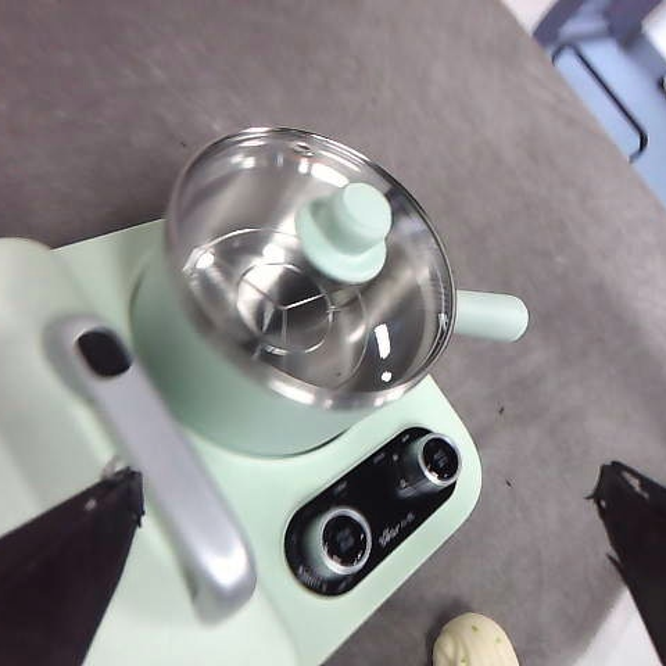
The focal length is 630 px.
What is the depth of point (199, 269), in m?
0.288
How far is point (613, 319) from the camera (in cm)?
67.7
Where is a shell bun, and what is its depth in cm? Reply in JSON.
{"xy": [476, 641], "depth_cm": 40.7}
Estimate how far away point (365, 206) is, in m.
0.291
